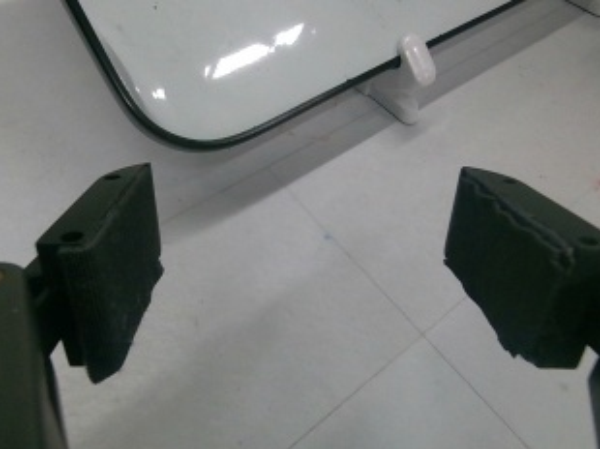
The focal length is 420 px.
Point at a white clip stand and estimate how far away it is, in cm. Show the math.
Position in the image: (391, 89)
Edge pixels: (385, 107), (431, 55)
Size in pixels = √((431 − 385)² + (107 − 55)²) = 69 px
Physical size ≈ 3.1 cm
Distance from the camera = focal length × physical size ÷ size in pixels = 420 × 3.1 ÷ 69 = 18.9 cm
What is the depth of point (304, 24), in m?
0.159
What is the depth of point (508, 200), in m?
0.086
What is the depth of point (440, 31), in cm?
18.7
